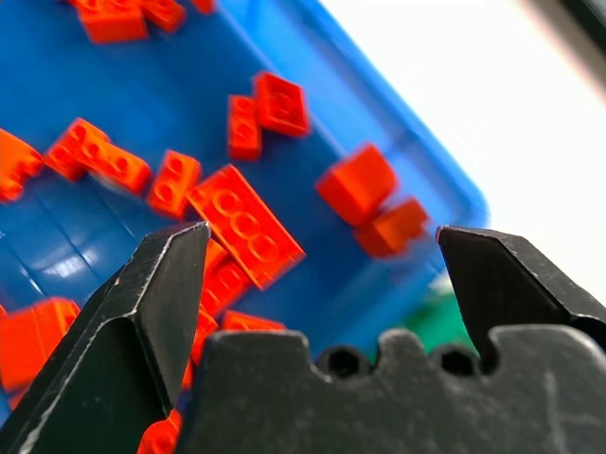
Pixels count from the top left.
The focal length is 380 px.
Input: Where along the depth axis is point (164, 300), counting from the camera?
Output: 0.070 m.
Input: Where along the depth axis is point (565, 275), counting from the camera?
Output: 0.068 m.
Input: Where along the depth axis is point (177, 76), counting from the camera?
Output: 0.222 m.
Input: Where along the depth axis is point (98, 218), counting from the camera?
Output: 0.191 m.
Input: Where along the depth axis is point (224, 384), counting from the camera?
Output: 0.046 m.
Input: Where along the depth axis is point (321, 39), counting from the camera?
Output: 0.195 m.
